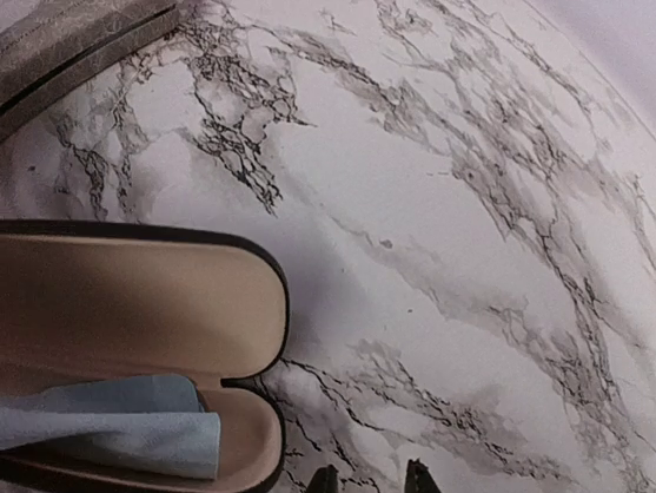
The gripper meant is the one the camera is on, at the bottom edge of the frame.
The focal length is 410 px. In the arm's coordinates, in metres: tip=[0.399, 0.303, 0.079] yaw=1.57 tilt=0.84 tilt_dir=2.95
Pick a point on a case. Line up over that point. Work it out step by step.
Case: pixel (103, 300)
Going straight down, the gripper lands at: (335, 463)
Offset right in the picture ≈ -0.088 m
Offset up in the picture ≈ 0.052 m
Picture right, in the arm's axes = (cos(yaw), sin(yaw)) = (cos(1.57), sin(1.57)) = (0.001, 1.000)
Picture up, in the arm's axes = (-sin(yaw), cos(yaw)) = (-1.000, 0.001)
Move = offset right · picture right + offset up · picture up = -0.088 · (0.001, 1.000) + 0.052 · (-1.000, 0.001) = (-0.052, -0.088) m
New position = tip + move = (0.399, 0.303) + (-0.052, -0.088) = (0.347, 0.215) m
Length of the move = √((-0.052)² + (-0.088)²) = 0.102 m
Lined up to begin with (within 0.02 m)? 0.102 ≥ 0.02, so no
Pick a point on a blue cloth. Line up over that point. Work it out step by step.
Blue cloth: pixel (137, 422)
Going straight down, the gripper lands at: (335, 463)
Offset right in the picture ≈ -0.064 m
Offset up in the picture ≈ 0.013 m
Picture right, in the arm's axes = (cos(yaw), sin(yaw)) = (cos(1.57), sin(1.57)) = (0.001, 1.000)
Picture up, in the arm's axes = (-sin(yaw), cos(yaw)) = (-1.000, 0.001)
Move = offset right · picture right + offset up · picture up = -0.064 · (0.001, 1.000) + 0.013 · (-1.000, 0.001) = (-0.013, -0.064) m
New position = tip + move = (0.399, 0.303) + (-0.013, -0.064) = (0.386, 0.239) m
Length of the move = √((-0.013)² + (-0.064)²) = 0.065 m
Lined up to begin with (within 0.02 m)? 0.065 ≥ 0.02, so no
